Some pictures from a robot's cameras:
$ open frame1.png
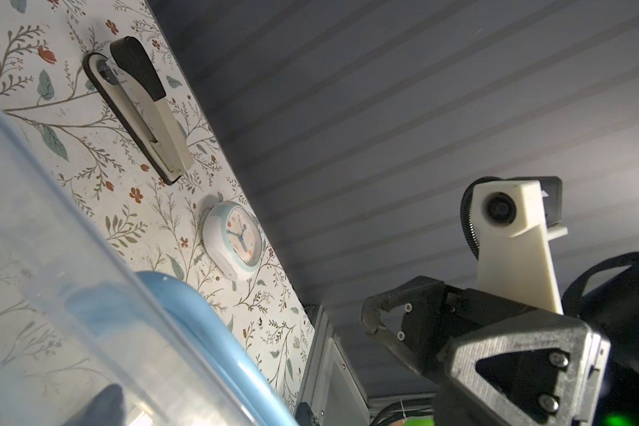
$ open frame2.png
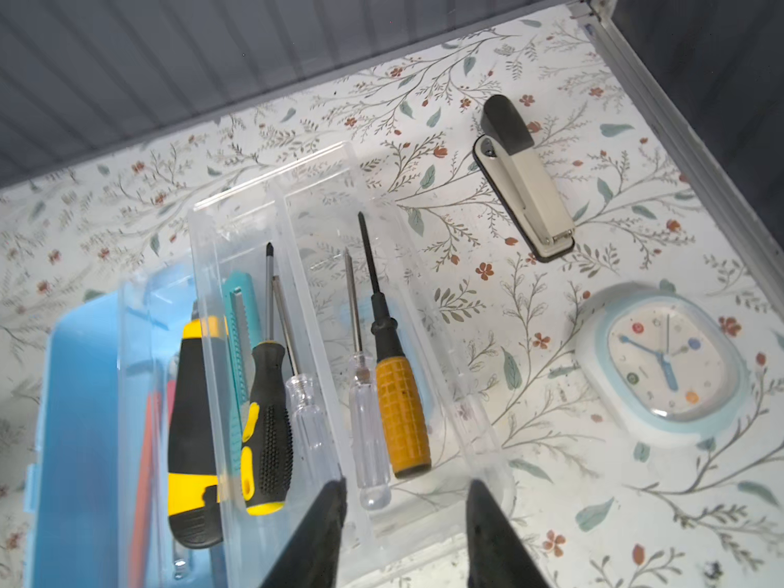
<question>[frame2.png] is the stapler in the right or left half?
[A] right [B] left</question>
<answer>A</answer>
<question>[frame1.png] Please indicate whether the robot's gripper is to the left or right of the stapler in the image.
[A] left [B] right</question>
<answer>B</answer>
